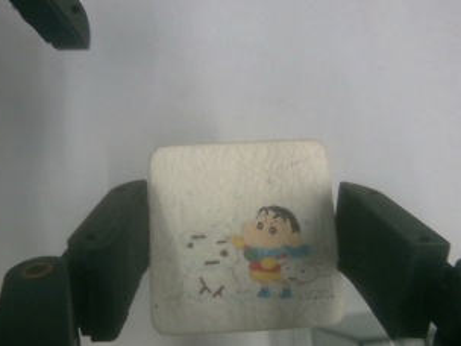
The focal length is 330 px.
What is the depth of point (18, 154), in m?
0.15
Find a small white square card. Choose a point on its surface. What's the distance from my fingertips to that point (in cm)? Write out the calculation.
Where the fingertips would meet: pixel (239, 201), depth ≈ 11.2 cm
Small white square card: pixel (246, 276), depth ≈ 8.9 cm
Ahead = object depth − fingertip depth = 8.9 − 11.2 = -2.3 cm
Right of the fingertips ≈ 0.0 cm
Down from the fingertips ≈ 1.9 cm
Straight-line distance = √(ahead² + right² + down²) = √((-2.3)² + 0.0² + 1.9²) = 3.0 cm
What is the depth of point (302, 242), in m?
0.09
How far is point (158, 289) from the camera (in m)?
0.09
